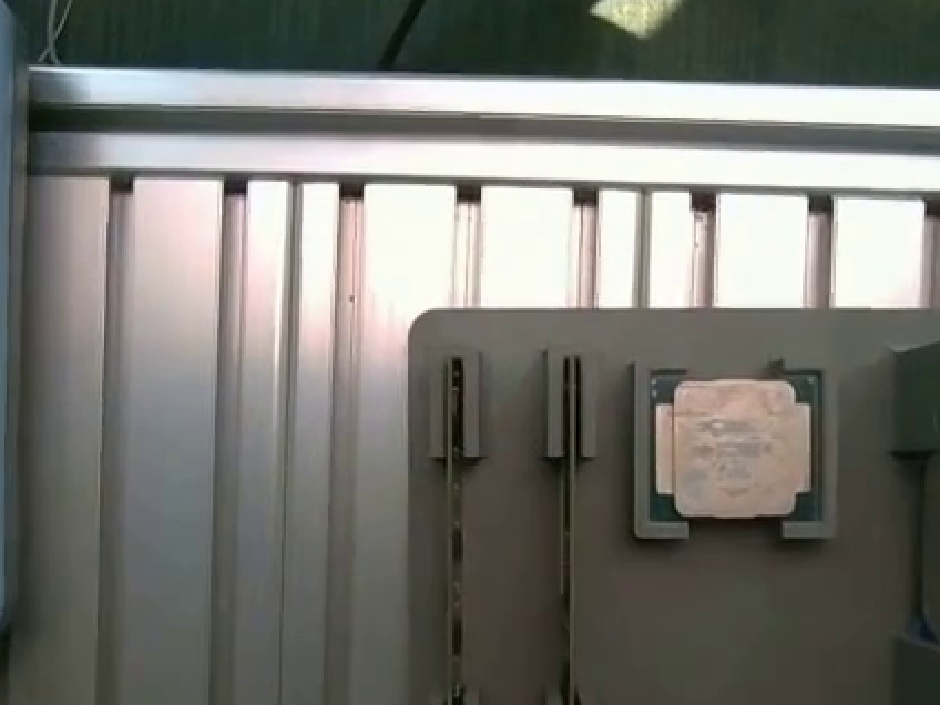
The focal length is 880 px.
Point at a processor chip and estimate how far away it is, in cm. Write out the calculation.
Pixel: (739, 431)
Edges: (672, 448), (810, 448)
Size in pixels = 810 - 672 = 138 px
True size: about 4.4 cm
Distance = focal length * true size / size in pixels = 880 * 4.4 / 138 = 28.1 cm
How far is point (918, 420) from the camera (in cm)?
27.1
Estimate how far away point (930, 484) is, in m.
0.276
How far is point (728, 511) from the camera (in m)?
0.275
